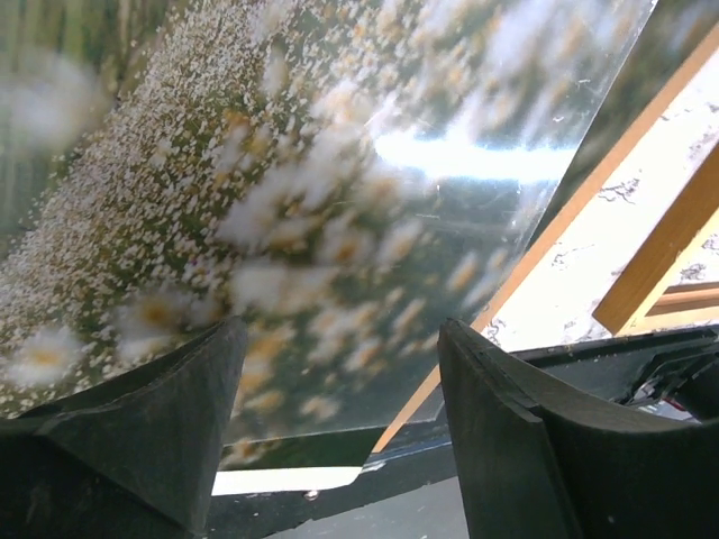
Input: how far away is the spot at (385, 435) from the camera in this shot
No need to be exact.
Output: 10in
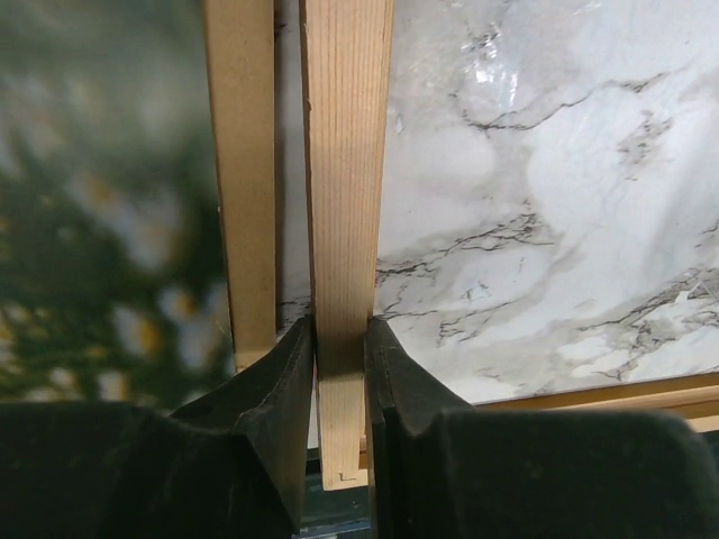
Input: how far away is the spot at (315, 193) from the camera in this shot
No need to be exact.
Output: 4in
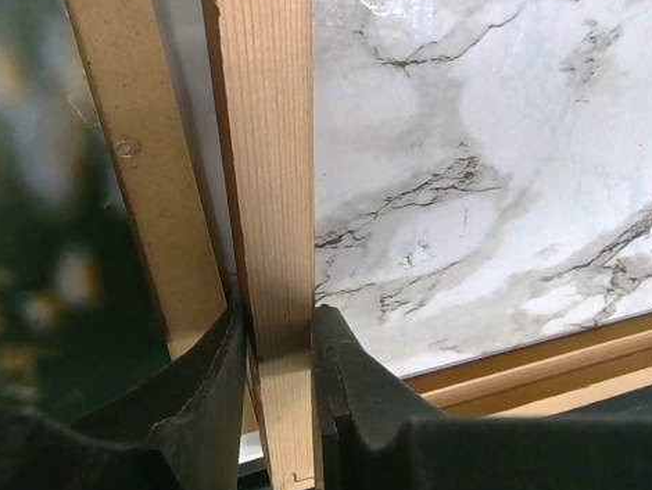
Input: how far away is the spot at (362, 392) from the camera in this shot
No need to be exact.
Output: 3in
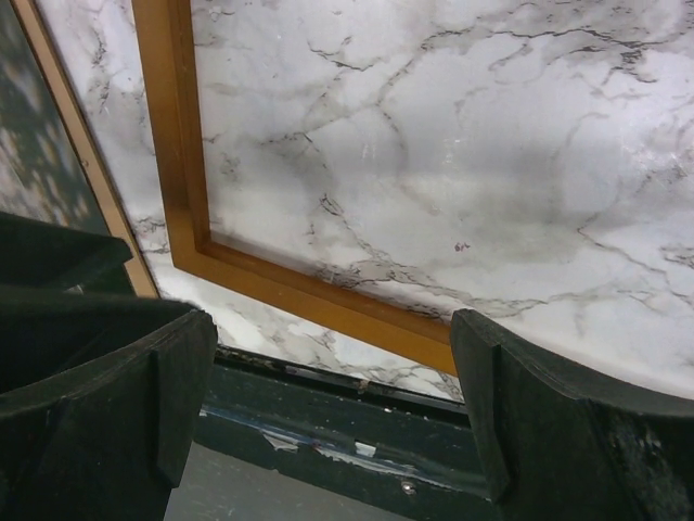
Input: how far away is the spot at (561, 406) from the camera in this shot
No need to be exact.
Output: 3in
